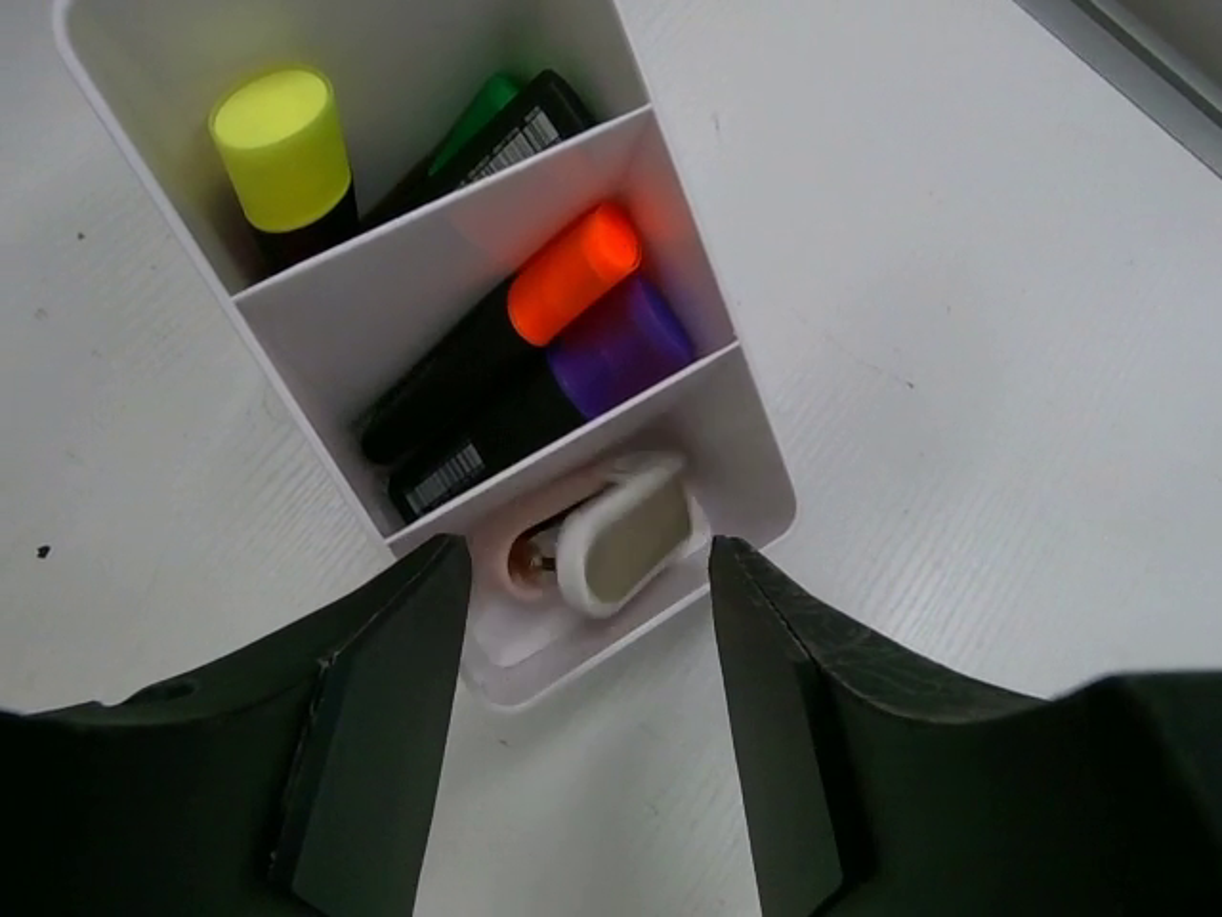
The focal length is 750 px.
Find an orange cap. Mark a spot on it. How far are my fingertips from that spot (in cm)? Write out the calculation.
Where the fingertips would meet: at (586, 551), depth ~ 14.9 cm
Orange cap: at (592, 256), depth ~ 17.9 cm
Forward = object depth - fingertip depth = 17.9 - 14.9 = 3.0 cm
Right of the fingertips ~ 0.0 cm
Down from the fingertips ~ -6.7 cm
Total distance = sqrt(forward**2 + right**2 + down**2) = sqrt(3.0**2 + 0.0**2 + (-6.7)**2) = 7.3 cm
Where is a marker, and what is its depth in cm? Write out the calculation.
Location: (506, 333)
Edges: (474, 309), (523, 367)
Size in pixels = sqrt((523 - 474)**2 + (367 - 309)**2) = 76 px
Physical size ~ 2.1 cm
Distance from the camera = focal length * physical size / size in pixels = 750 * 2.1 / 76 = 20.7 cm
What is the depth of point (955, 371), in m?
0.288
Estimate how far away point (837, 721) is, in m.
0.064
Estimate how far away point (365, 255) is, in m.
0.145
